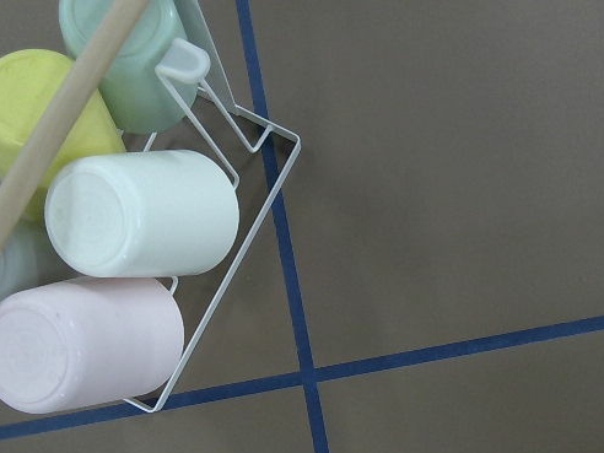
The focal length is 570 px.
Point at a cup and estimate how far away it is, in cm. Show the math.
Position in the image: (79, 343)
Opposite edges: (69, 281), (94, 404)
Size in pixels = sqrt((94 - 69)**2 + (404 - 281)**2) = 126 px
Real size ~ 6.1 cm
Depth = focal length * real size / size in pixels = 570 * 6.1 / 126 = 27.6 cm
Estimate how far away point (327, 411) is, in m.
0.407
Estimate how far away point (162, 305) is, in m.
0.316
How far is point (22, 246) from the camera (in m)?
0.283
